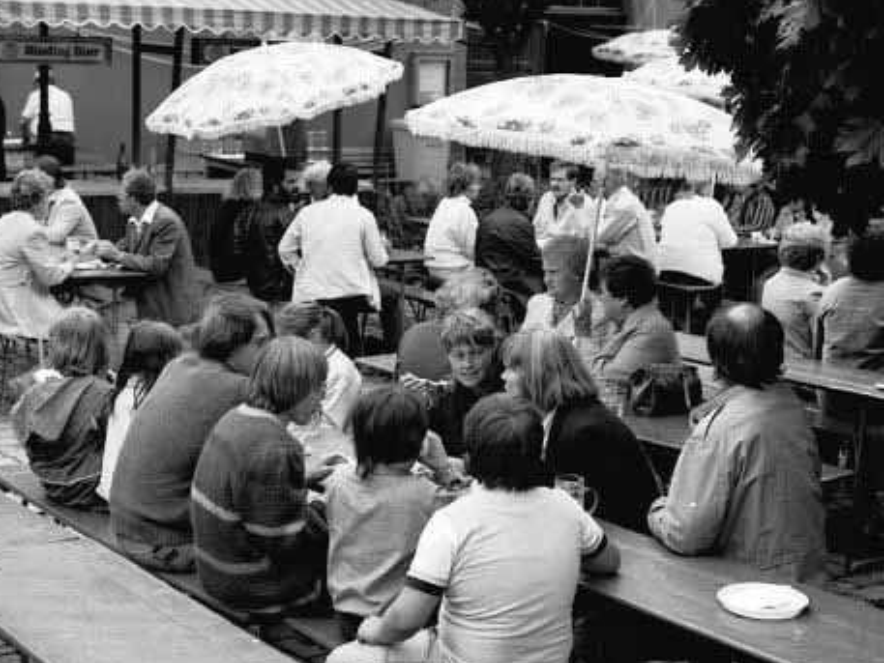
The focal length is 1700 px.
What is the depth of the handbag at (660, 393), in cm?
806.2
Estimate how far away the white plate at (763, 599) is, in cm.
498.8
